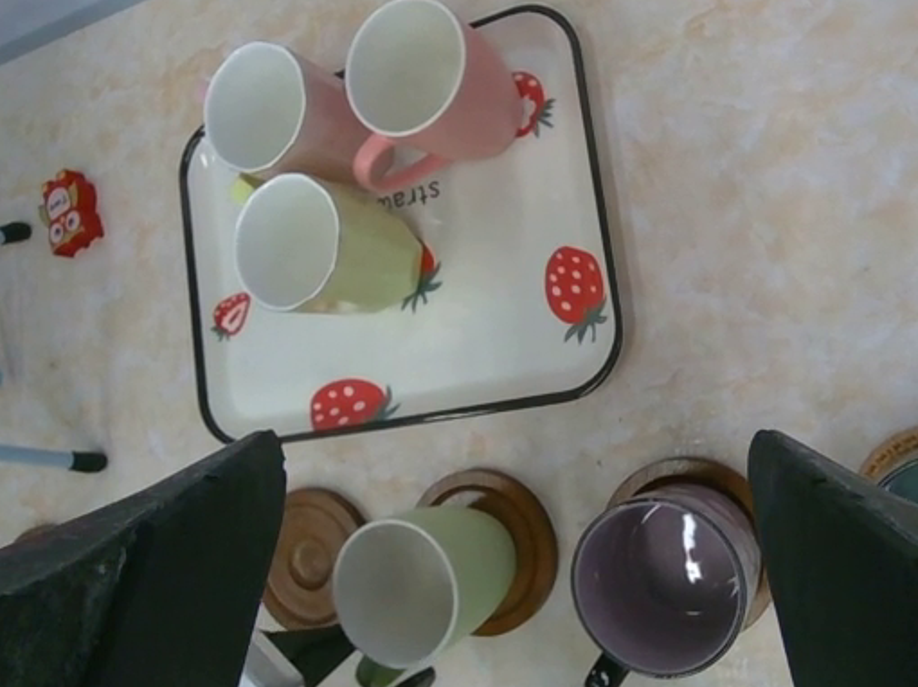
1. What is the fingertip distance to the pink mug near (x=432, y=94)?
380 mm
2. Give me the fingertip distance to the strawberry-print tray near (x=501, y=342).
382 mm
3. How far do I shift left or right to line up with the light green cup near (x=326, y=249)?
122 mm to the left
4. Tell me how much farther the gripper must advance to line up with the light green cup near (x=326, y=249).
263 mm
